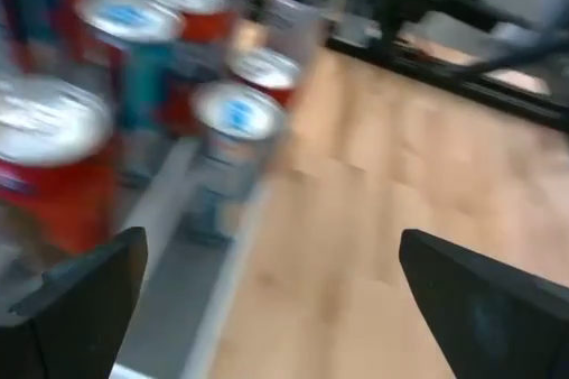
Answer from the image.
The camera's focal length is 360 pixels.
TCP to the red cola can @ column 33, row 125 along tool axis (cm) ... 6
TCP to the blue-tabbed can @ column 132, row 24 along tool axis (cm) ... 13
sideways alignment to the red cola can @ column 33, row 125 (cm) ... 10 left
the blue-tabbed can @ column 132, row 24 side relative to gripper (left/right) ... left
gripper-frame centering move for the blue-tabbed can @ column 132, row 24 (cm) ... 7 left, 7 up
